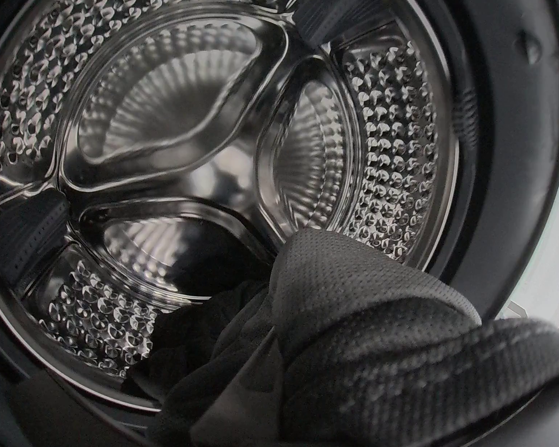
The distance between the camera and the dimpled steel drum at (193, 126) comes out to 0.213 metres.
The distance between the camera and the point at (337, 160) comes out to 0.334 metres.
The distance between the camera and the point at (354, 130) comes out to 0.306 metres.
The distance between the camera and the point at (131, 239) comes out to 0.242 metres.
